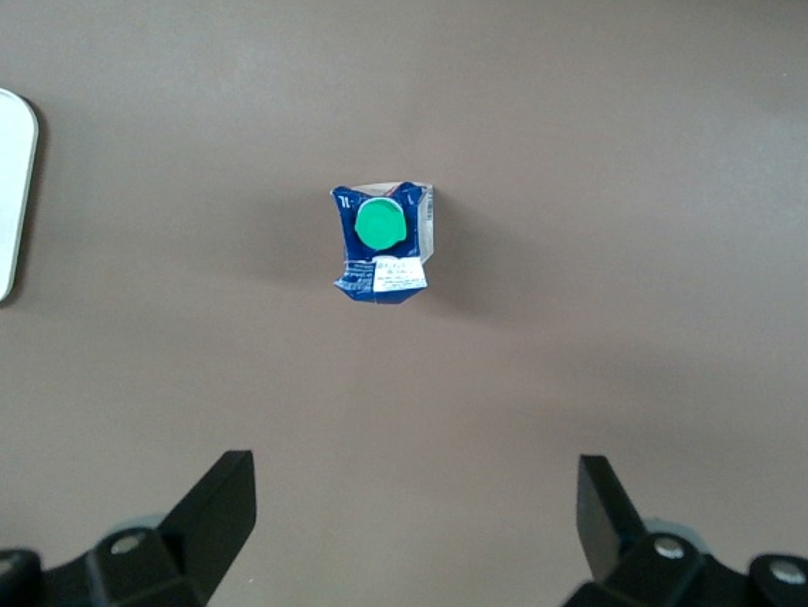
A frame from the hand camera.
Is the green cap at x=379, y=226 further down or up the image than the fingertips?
up
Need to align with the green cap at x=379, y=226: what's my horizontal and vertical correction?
left 3.8 centimetres, up 6.3 centimetres
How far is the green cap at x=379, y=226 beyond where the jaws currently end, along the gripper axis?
20.5 centimetres
